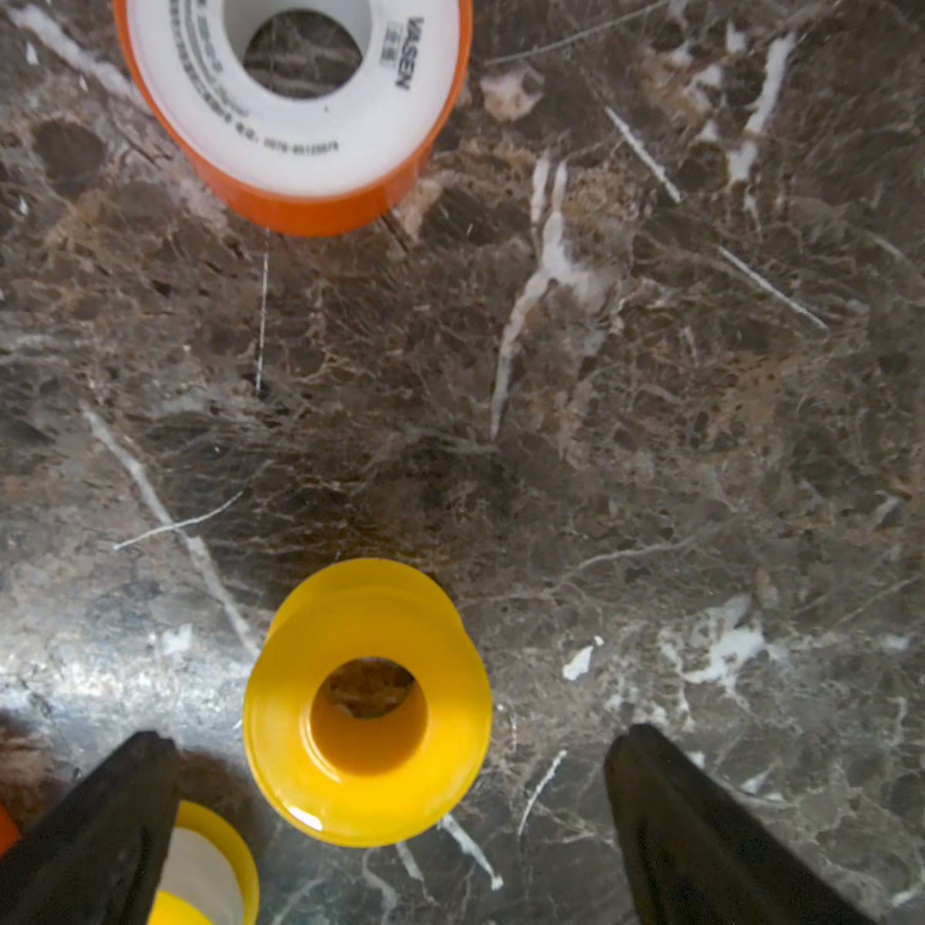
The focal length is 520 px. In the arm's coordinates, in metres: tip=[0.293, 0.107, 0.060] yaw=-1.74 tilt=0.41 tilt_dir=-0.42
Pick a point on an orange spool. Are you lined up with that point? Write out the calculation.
Orange spool: at (297, 105)
Where the gripper would land: (375, 640)
Offset right in the image ≈ -0.019 m
Offset up in the image ≈ 0.118 m
Image right, in the arm's axes = (cos(yaw), sin(yaw)) = (cos(-1.74), sin(-1.74)) = (-0.168, -0.986)
Image up, in the arm's axes = (-sin(yaw), cos(yaw)) = (0.986, -0.168)
Move = offset right * image right + offset up * image up = -0.019 * (-0.168, -0.986) + 0.118 * (0.986, -0.168) = (0.120, -0.001) m
Target = tip + move = (0.293, 0.107) + (0.120, -0.001) = (0.413, 0.106) m
Length of the move = sqrt(0.120^2 + (-0.001)^2) = 0.120 m
Lined up (within 0.02 m)? 0.120 >= 0.02, so no
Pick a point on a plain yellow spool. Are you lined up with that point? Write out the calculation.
Plain yellow spool: at (368, 704)
Where the gripper would land: (375, 640)
Offset right in the image ≈ -0.002 m
Offset up in the image ≈ -0.018 m
Image right, in the arm's axes = (cos(yaw), sin(yaw)) = (cos(-1.74), sin(-1.74)) = (-0.168, -0.986)
Image up, in the arm's axes = (-sin(yaw), cos(yaw)) = (0.986, -0.168)
Move = offset right * image right + offset up * image up = -0.002 * (-0.168, -0.986) + (-0.018) * (0.986, -0.168) = (-0.017, 0.005) m
Target = tip + move = (0.293, 0.107) + (-0.017, 0.005) = (0.276, 0.112) m
Length of the move = sqrt((-0.017)^2 + 0.005^2) = 0.018 m
Lined up (within 0.02 m)? 0.018 < 0.02, so yes
